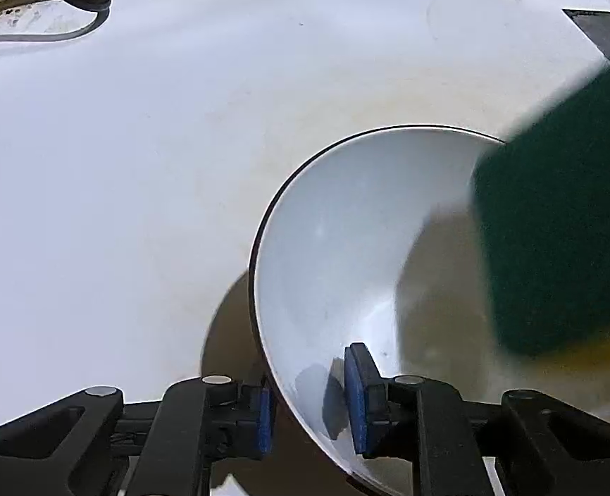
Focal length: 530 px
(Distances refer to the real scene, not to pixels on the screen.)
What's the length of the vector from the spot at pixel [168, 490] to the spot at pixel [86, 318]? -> 13.2cm
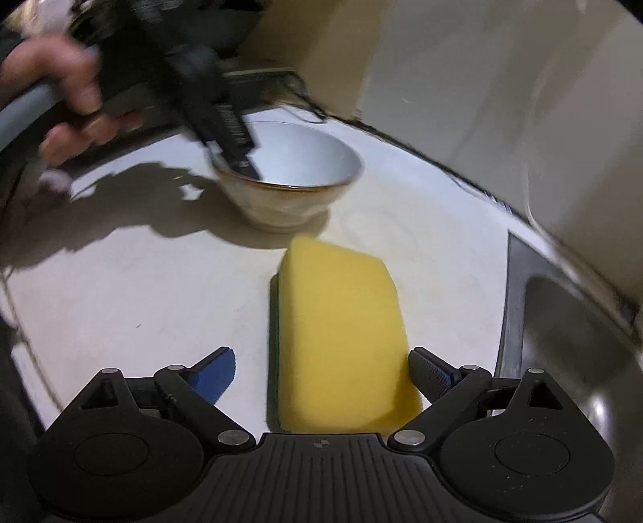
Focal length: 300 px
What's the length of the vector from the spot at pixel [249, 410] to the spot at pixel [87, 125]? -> 19.8cm
